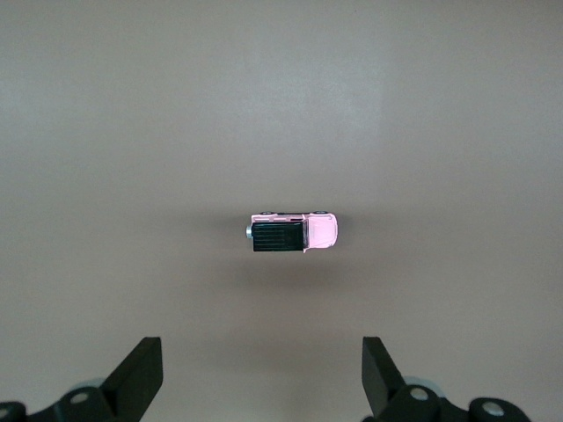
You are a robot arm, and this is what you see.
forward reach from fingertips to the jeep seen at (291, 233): 0.306 metres
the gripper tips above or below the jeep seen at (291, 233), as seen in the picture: below
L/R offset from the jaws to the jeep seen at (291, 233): right by 0.020 metres
